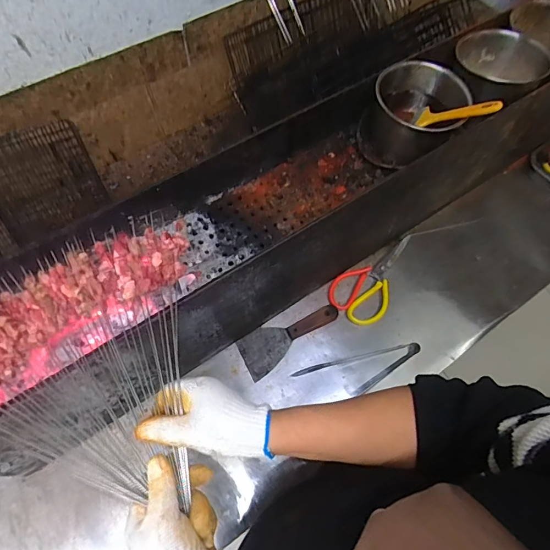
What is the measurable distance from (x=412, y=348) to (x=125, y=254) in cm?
52.7

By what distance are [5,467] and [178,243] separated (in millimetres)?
410

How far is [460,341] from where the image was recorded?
2.584ft

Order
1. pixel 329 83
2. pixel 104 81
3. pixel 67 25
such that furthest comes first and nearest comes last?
1. pixel 329 83
2. pixel 104 81
3. pixel 67 25

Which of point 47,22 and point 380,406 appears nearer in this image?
point 380,406

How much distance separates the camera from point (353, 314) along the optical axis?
2.566 feet

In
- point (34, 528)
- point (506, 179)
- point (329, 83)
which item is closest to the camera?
point (34, 528)

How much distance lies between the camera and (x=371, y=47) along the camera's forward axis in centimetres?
99.2

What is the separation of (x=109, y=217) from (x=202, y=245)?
0.484ft

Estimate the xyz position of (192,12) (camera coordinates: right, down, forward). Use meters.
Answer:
(-0.167, -0.531, 0.815)

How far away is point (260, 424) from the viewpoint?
0.416 m

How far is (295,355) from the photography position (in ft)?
2.439

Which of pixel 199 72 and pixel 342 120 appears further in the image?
pixel 199 72

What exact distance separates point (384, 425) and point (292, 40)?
84.9 centimetres

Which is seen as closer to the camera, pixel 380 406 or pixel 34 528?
pixel 380 406

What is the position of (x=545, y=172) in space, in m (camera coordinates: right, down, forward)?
(0.677, -0.257, 1.009)

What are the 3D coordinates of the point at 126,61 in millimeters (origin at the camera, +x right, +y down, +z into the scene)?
(-297, -427, 804)

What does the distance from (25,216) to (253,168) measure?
1.424 ft

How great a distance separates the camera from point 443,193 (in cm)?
80.1

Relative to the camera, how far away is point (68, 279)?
50.3 cm

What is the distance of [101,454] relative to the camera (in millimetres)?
434

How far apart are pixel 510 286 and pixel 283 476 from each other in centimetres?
59.1

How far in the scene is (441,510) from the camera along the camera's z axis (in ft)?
0.891
